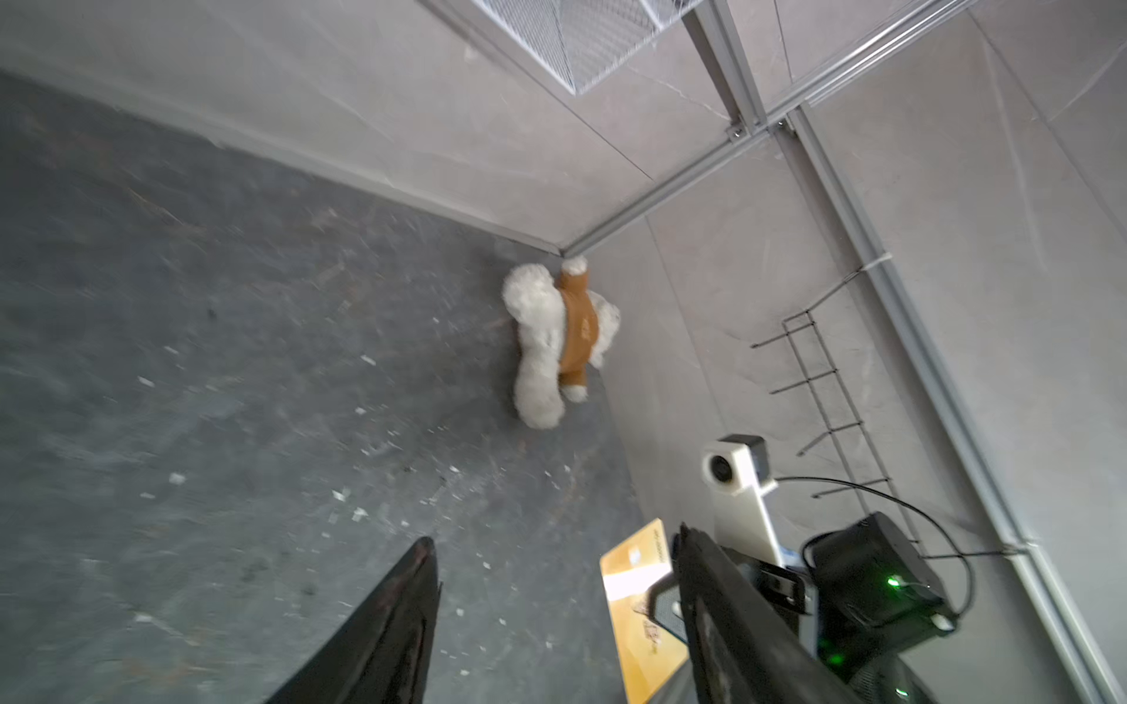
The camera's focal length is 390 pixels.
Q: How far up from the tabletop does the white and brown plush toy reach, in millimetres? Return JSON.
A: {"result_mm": 119}
